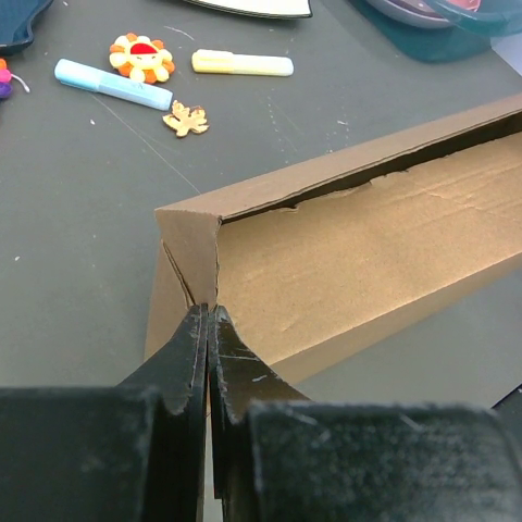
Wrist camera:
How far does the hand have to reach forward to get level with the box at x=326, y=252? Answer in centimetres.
It's 3.5 centimetres.
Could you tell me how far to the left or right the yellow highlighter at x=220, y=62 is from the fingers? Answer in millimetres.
Close to 11 millimetres to the right.
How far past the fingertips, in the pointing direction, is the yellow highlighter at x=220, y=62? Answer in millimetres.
Estimated 389 millimetres.
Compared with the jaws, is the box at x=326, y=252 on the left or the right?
Right, judging by the image.
